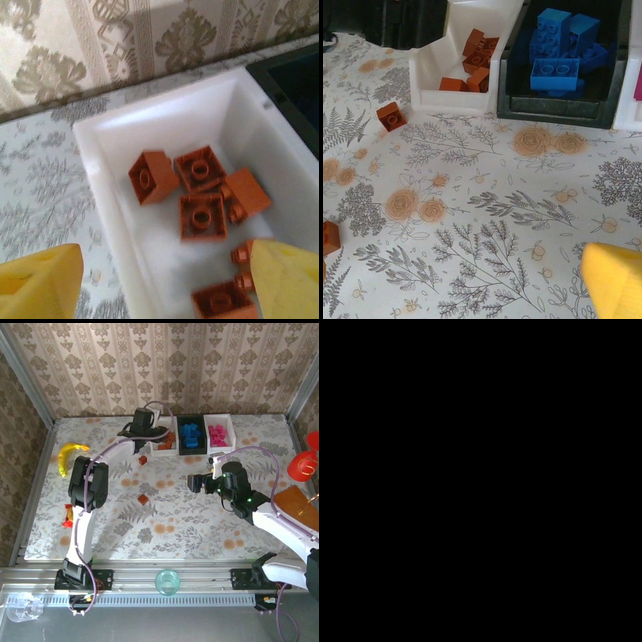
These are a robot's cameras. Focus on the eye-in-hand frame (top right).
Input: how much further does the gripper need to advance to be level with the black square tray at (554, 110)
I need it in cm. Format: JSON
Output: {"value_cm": 20.5}
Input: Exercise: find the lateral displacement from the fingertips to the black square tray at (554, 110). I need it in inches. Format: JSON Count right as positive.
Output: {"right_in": 4.5}
